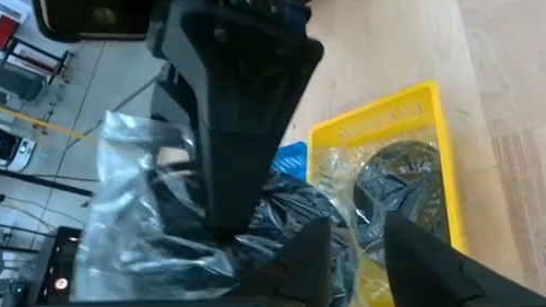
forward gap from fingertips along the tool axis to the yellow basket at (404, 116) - 16.2 cm
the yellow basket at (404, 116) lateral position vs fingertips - right: 5.1 cm
